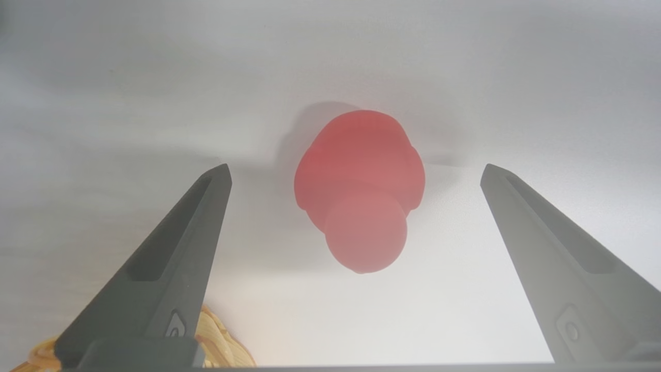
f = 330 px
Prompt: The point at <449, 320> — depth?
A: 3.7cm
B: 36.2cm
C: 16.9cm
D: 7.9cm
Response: C: 16.9cm

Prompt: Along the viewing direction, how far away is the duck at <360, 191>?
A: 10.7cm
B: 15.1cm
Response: A: 10.7cm

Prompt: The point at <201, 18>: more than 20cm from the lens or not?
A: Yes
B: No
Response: B: No

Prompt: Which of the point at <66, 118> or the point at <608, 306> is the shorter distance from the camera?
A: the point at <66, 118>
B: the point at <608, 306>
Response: B: the point at <608, 306>

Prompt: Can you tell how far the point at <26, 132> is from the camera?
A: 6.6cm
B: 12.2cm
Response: B: 12.2cm

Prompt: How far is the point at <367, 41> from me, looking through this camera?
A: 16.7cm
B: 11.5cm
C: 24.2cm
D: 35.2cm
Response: B: 11.5cm

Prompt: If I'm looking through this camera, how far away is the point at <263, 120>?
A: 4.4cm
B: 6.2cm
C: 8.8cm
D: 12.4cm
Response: D: 12.4cm

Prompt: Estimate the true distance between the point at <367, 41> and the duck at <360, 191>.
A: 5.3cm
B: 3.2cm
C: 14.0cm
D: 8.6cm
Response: A: 5.3cm

